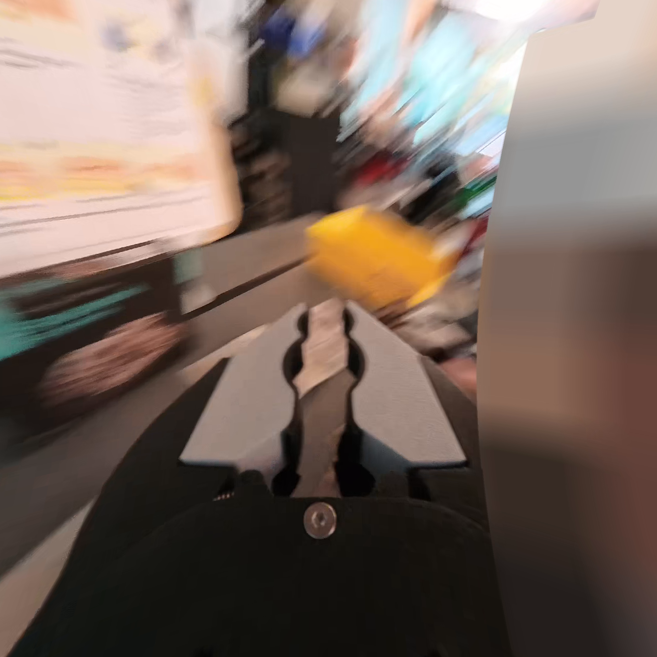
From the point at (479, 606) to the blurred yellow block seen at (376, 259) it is 58 centimeters.
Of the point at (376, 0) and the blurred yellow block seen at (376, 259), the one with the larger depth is the point at (376, 0).
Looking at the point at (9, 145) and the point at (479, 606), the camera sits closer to the point at (479, 606).
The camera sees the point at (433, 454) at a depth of 6 centimeters.
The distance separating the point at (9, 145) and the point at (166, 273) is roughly 15 centimeters.
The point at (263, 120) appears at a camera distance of 210 centimeters.
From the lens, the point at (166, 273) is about 29 centimeters away.
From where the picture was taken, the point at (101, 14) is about 26 centimeters away.
